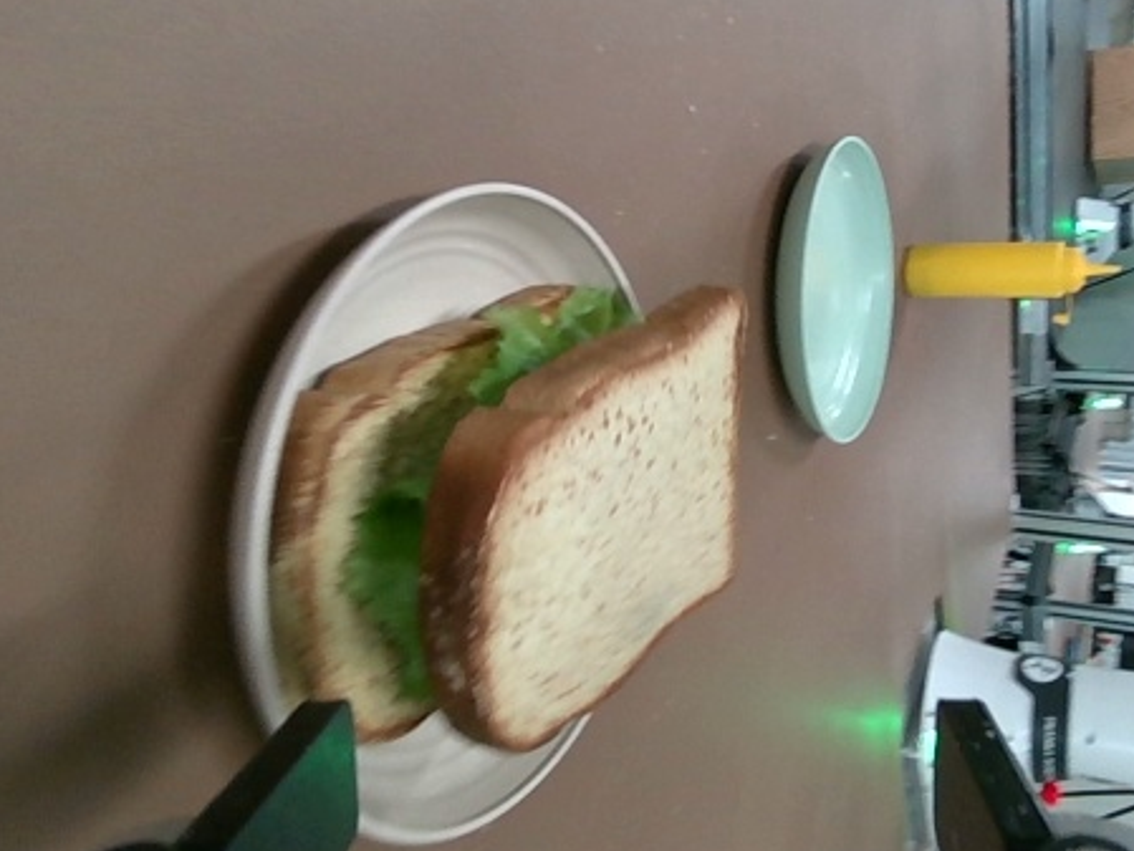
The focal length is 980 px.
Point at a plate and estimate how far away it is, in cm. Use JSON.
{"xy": [834, 268], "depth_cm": 67.6}
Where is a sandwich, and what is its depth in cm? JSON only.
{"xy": [508, 488], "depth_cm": 23.7}
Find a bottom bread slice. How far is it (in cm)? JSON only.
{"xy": [582, 513], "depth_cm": 27.2}
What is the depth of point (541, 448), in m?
0.247
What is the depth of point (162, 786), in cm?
23.1
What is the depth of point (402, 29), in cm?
29.5
